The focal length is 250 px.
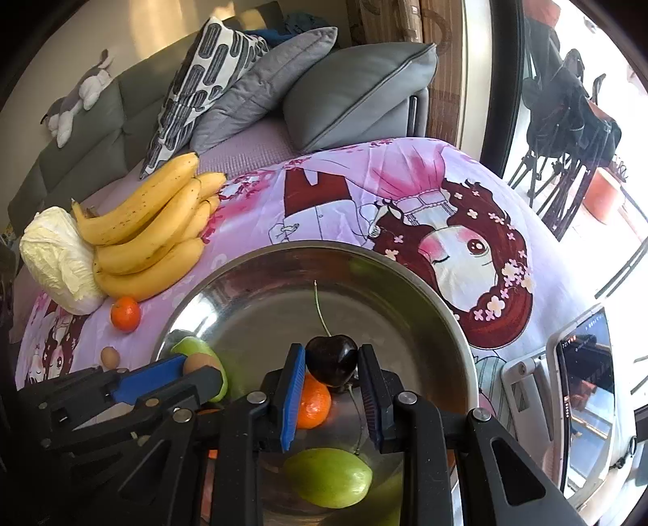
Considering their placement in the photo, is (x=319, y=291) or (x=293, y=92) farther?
(x=293, y=92)

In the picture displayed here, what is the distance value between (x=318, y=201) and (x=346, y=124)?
186 mm

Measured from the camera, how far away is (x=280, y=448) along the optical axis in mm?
66

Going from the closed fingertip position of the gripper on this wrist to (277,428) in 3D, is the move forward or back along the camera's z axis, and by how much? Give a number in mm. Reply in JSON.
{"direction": "back", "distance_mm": 60}

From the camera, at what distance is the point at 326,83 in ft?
1.073

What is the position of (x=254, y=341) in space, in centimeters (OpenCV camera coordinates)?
(-6.0, 4.5, 19.3)

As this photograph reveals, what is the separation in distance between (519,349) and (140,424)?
0.240 metres

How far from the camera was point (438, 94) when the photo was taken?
39.9cm

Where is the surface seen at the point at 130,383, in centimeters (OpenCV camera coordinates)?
(-11.2, 5.6, 10.0)

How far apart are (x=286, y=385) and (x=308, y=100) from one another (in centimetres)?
45.3

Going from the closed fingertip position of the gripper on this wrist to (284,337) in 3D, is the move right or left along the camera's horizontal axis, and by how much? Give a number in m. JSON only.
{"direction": "left", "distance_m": 0.036}

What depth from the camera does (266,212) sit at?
286mm

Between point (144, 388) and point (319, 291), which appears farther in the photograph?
point (319, 291)

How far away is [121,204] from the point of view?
0.195m

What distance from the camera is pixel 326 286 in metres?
0.203

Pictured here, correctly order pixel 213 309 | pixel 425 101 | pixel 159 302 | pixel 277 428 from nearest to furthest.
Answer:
pixel 277 428, pixel 213 309, pixel 159 302, pixel 425 101

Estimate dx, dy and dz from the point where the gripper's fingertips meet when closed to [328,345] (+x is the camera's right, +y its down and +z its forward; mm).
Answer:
(-1, -7, -8)

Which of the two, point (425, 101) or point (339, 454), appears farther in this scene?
point (425, 101)

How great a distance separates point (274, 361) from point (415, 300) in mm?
113

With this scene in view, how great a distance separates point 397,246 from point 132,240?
0.930 ft

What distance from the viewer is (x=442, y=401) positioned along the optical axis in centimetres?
13.4

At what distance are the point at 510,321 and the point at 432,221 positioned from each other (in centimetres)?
12.3

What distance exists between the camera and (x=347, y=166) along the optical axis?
1.047 ft

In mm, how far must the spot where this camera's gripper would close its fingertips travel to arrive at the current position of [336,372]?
13

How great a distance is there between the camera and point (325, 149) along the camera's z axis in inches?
14.87

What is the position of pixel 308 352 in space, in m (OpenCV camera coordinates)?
(-0.010, 0.034, 0.123)

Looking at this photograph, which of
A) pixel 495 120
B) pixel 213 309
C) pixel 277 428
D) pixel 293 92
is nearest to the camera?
pixel 277 428
